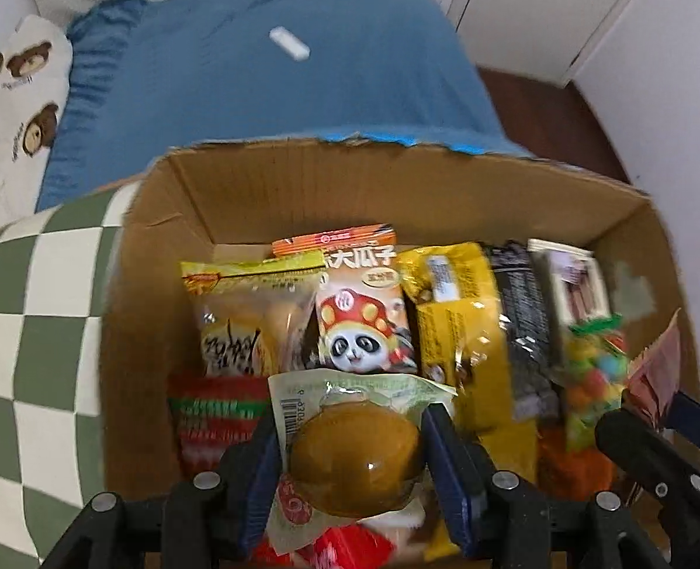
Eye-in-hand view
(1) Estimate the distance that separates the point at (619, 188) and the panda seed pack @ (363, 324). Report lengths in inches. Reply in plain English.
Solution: Around 8 in, point to point.
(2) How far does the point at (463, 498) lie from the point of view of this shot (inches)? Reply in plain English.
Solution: The camera is 3 in from the point at (463, 498).
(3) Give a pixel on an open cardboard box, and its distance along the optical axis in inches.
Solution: (257, 196), 8 in
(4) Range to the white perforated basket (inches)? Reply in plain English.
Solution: There isn't a white perforated basket in this view.
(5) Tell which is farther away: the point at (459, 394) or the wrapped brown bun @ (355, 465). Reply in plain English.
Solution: Farther: the point at (459, 394)
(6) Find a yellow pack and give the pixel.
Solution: (459, 330)
